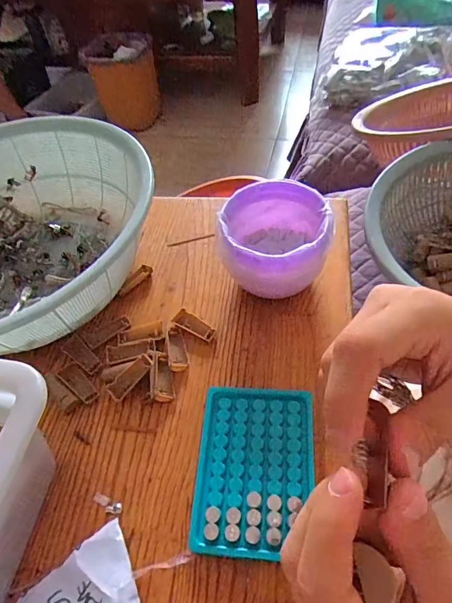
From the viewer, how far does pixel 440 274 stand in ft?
1.666

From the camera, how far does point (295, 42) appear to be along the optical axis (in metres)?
1.884

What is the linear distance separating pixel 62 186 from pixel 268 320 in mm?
335

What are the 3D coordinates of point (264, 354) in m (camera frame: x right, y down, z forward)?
(0.039, 0.053, 0.411)

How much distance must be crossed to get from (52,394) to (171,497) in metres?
0.153

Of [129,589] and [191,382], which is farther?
[191,382]

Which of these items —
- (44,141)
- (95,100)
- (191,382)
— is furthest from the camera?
(95,100)

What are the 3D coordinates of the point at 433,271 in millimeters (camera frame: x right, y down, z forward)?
(260, -37, 511)

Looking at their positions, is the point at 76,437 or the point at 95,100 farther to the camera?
the point at 95,100

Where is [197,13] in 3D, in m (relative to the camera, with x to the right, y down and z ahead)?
(-0.120, -1.195, 1.696)

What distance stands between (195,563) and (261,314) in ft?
0.770

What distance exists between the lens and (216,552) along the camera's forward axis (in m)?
0.306

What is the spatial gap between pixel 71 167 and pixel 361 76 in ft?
2.010

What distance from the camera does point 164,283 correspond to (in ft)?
1.559

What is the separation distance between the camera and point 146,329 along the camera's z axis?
43.7 cm

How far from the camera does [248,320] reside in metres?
0.436

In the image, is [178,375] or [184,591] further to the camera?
[178,375]

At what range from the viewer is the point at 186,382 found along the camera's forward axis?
39.8 centimetres

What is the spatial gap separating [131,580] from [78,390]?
169 mm

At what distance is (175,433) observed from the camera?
0.372 m

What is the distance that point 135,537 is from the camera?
0.325 meters

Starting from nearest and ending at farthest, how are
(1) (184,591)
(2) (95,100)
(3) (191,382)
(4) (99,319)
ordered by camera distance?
(1) (184,591) < (3) (191,382) < (4) (99,319) < (2) (95,100)

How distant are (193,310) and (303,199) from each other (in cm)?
16.7
